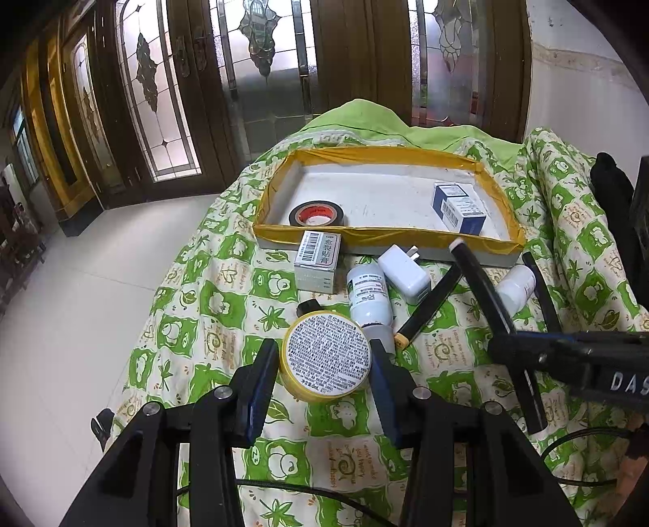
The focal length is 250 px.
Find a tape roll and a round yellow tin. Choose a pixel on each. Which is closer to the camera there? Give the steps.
Tape roll: pixel (316, 213), depth: about 29.2 cm
Round yellow tin: pixel (326, 355), depth: about 10.1 cm
Compare the depths: 10.1 < 29.2
Closer: round yellow tin
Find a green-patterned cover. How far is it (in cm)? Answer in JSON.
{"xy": [194, 324], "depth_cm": 18.9}
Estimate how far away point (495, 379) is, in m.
0.151
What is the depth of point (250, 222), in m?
0.289
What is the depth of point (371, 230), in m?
0.220
